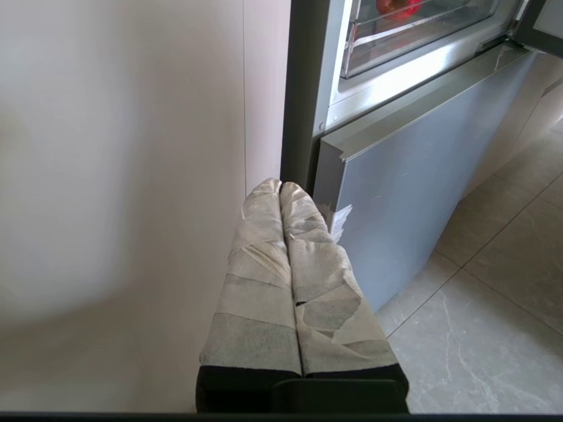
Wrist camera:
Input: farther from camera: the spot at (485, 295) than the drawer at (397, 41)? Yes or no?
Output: Yes
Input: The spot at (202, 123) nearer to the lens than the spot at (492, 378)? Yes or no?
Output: Yes
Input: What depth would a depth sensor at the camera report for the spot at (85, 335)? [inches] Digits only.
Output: 18.4
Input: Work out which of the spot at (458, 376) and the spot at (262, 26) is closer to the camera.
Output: spot at (262, 26)
